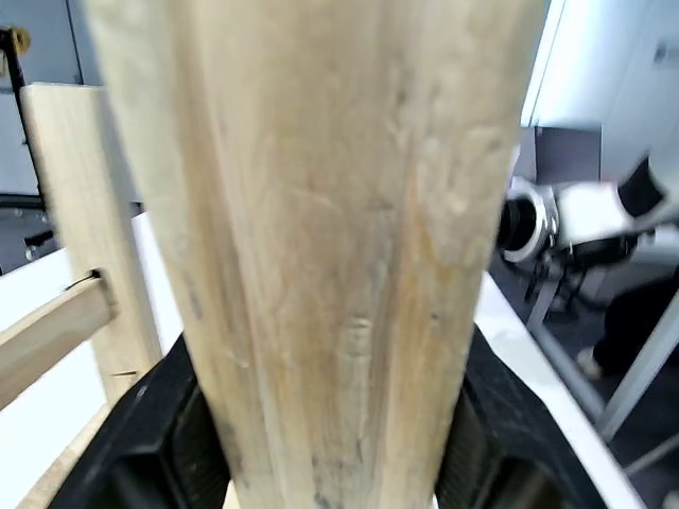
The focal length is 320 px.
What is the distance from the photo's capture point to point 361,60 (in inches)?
1.47

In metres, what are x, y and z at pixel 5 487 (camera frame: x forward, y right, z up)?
(0.206, -0.224, -0.141)

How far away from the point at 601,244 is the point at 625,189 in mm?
53

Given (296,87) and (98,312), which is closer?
(296,87)

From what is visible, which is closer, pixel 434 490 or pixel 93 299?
pixel 434 490

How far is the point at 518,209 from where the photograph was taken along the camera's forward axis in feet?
1.037

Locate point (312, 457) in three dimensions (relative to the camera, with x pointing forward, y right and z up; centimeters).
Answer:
(6.3, -0.5, -3.5)

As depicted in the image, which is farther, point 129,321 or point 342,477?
point 129,321

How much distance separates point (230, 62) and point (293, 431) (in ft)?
0.195

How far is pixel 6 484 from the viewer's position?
0.683 feet

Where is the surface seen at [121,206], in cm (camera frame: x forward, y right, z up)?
(15.5, -10.5, 3.5)

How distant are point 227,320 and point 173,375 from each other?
18 millimetres

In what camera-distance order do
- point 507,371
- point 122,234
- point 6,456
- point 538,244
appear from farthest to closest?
1. point 538,244
2. point 6,456
3. point 122,234
4. point 507,371

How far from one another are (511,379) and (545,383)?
1.044 ft

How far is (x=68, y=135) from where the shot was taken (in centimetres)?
13.7

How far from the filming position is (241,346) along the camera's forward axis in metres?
0.055

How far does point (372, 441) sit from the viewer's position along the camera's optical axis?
0.201 ft

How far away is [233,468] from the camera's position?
66 mm

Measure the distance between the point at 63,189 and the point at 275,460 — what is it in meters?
0.162

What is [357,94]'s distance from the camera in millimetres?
39

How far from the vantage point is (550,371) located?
332mm

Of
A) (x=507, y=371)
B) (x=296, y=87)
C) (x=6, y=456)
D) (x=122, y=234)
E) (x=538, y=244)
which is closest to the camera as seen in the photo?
(x=296, y=87)
